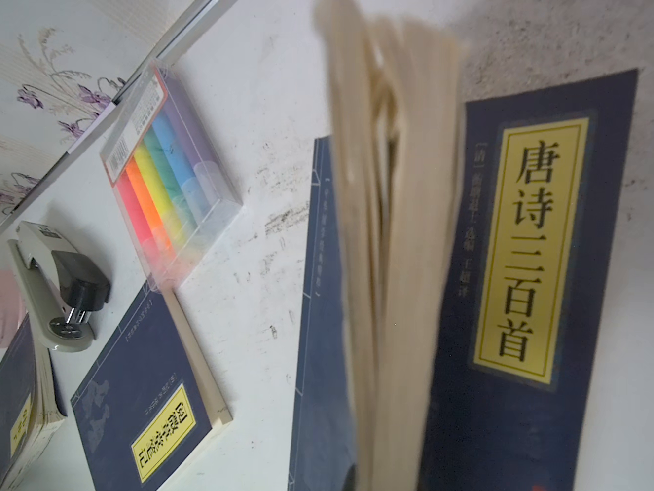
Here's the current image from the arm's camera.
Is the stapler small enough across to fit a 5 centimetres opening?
no
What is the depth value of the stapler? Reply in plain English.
The depth is 28.6 centimetres.
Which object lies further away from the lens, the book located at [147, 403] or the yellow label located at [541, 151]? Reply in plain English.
The farther one is the book.
